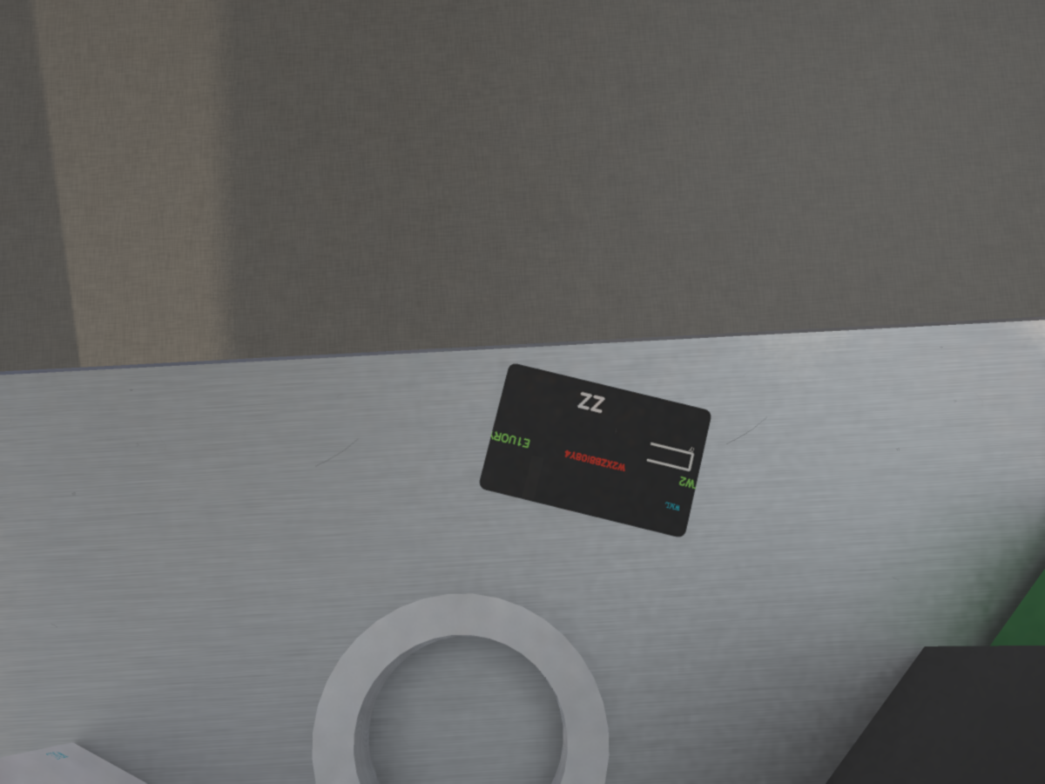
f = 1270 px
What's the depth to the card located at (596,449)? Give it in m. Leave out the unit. 0.519
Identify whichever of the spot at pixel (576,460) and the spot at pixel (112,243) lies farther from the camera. spot at pixel (112,243)
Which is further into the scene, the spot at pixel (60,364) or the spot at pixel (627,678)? spot at pixel (60,364)
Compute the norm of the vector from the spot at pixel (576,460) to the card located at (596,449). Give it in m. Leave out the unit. 0.009
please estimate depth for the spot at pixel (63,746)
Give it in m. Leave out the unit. 0.481
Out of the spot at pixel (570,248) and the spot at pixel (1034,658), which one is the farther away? spot at pixel (570,248)
